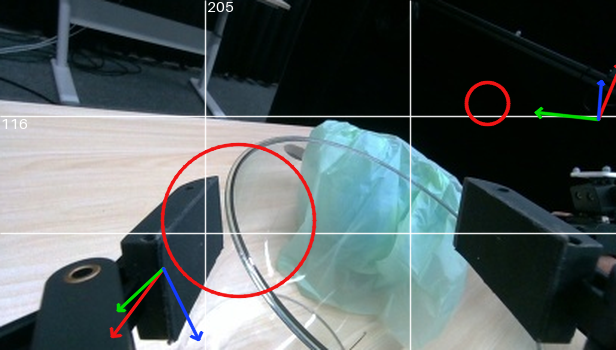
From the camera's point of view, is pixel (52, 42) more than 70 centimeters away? Yes
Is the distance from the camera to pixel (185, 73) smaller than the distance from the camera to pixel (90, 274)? No
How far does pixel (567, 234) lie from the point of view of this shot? Roughly 6 centimeters
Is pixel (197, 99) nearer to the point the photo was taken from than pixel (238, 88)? Yes
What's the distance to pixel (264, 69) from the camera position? Roughly 268 centimeters
